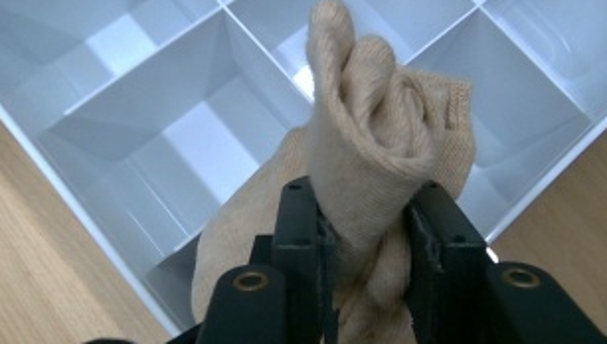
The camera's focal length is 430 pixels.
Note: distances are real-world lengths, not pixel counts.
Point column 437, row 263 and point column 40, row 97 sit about 175 mm from each other.
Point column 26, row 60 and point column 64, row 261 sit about 93 mm from each other.
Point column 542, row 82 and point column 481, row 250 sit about 128 mm from each other.
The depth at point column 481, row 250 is 70 mm.
